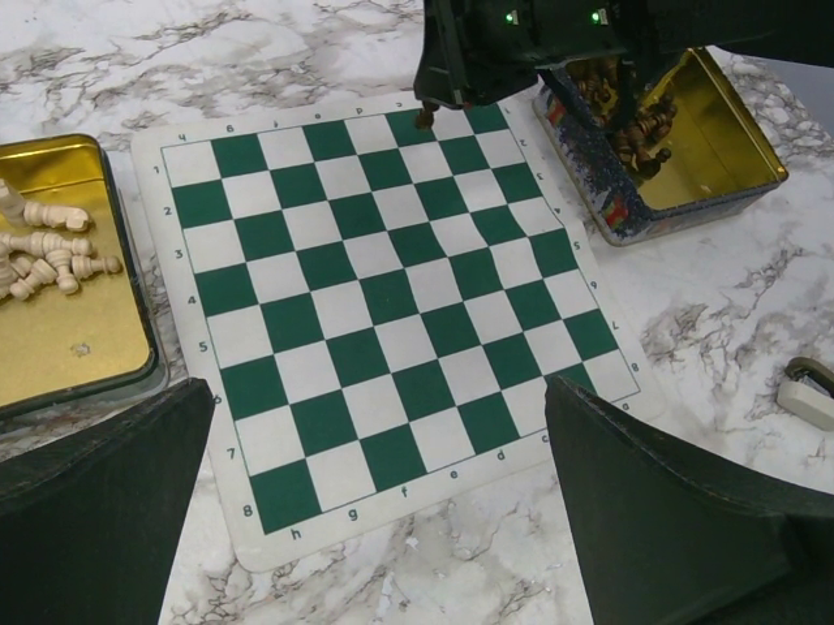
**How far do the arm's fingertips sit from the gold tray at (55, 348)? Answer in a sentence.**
The Euclidean distance from the gripper fingertips to the gold tray at (55, 348) is 0.302 metres.

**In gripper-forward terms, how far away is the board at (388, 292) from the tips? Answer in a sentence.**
Moving straight along its axis, the tool tip reaches the level of the board at (388, 292) after 0.208 metres.

